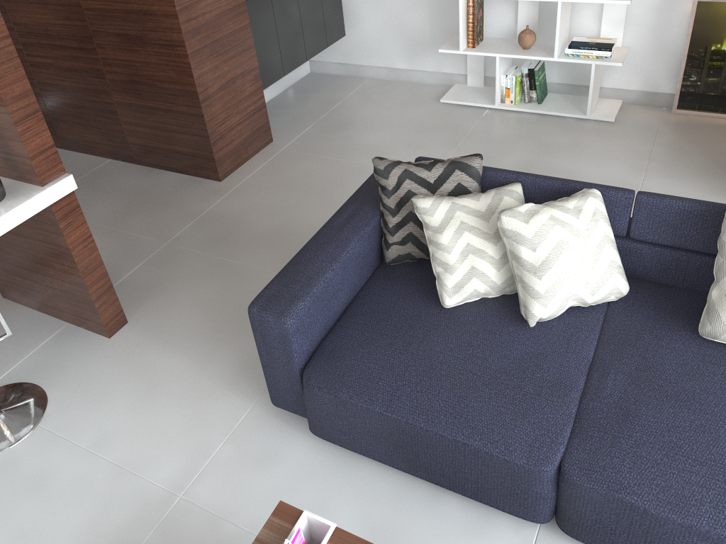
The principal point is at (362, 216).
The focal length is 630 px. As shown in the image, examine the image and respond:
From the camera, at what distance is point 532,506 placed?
5.76 ft

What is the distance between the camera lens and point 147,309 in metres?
2.81

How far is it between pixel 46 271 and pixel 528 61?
3111 mm

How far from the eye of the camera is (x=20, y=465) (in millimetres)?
2183

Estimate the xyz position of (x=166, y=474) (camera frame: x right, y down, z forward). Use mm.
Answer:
(-658, 864, 2094)

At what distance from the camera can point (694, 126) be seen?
3744mm

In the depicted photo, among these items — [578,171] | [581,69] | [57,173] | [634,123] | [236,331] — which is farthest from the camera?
[581,69]

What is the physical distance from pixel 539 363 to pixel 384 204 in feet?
2.61

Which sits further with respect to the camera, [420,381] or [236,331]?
[236,331]

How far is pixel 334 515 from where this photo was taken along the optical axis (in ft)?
6.28

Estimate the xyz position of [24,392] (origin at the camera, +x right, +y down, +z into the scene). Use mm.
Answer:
(-1325, 689, 2452)

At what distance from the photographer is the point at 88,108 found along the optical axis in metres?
3.96

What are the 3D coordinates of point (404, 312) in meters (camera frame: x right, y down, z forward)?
(0.14, 0.33, 2.17)

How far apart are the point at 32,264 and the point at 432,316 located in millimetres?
1714

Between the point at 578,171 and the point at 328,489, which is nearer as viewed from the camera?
the point at 328,489

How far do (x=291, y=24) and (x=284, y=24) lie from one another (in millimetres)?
75

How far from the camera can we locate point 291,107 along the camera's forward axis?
457 centimetres

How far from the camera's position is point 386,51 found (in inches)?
185

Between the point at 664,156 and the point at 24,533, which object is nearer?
the point at 24,533

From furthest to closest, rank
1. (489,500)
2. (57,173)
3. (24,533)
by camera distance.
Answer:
(57,173) → (24,533) → (489,500)

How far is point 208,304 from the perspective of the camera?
9.21 ft

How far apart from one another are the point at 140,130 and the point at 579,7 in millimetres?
2822

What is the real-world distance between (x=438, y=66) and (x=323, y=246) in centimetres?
273
